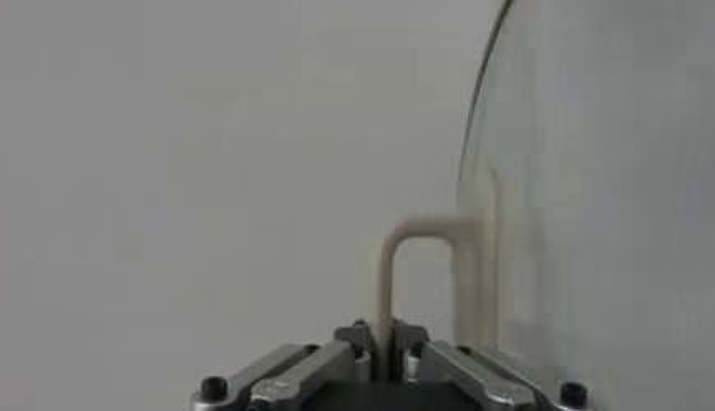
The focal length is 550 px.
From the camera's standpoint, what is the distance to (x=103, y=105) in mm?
585

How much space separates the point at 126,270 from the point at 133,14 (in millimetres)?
278

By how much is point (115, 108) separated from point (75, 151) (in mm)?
67

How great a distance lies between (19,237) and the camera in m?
0.615

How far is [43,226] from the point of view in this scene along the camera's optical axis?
2.005 ft

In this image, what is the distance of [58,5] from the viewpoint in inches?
22.56

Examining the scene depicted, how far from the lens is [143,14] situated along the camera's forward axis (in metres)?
0.566

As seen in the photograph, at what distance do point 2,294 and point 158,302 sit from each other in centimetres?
18.9

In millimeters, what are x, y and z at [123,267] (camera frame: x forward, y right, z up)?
(610, -262, -69)

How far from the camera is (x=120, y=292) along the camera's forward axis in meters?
0.615

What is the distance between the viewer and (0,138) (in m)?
0.599

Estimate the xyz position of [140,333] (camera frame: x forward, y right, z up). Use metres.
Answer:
(0.619, -0.247, -0.146)

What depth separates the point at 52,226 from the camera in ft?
2.002

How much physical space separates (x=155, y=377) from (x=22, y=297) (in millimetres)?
179

